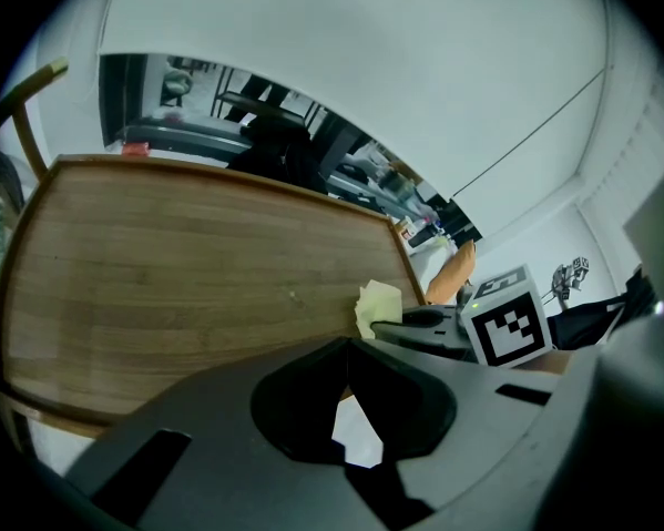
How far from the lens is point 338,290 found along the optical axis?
9.14 inches

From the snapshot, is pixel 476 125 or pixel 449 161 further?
pixel 449 161

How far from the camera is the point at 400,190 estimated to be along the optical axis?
1359 mm

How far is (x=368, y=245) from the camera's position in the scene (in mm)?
311

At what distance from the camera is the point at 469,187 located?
0.828 metres

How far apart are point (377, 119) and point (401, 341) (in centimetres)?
65.4

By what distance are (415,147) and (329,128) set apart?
0.375 metres

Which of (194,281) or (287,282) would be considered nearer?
(194,281)

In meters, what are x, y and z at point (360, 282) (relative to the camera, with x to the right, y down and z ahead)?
(0.046, 0.027, 0.262)

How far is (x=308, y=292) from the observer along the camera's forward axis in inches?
8.18

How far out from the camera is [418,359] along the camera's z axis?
0.067 metres

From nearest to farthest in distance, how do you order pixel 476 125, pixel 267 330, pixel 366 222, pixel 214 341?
pixel 214 341, pixel 267 330, pixel 366 222, pixel 476 125

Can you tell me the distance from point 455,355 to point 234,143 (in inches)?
35.57

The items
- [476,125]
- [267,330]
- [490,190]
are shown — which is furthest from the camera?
[490,190]

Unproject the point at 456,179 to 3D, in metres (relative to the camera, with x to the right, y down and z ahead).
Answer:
(0.713, -0.502, 0.750)

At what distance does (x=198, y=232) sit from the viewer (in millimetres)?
160

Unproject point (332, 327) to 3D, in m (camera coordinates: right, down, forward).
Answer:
(-0.001, 0.078, 0.204)

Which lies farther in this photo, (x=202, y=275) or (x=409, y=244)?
(x=409, y=244)

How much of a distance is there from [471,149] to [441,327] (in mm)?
965

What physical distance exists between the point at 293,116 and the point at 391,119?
100.7cm

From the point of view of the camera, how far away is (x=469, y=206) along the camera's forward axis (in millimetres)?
1023

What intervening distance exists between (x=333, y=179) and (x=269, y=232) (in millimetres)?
735

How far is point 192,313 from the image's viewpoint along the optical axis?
0.431 feet
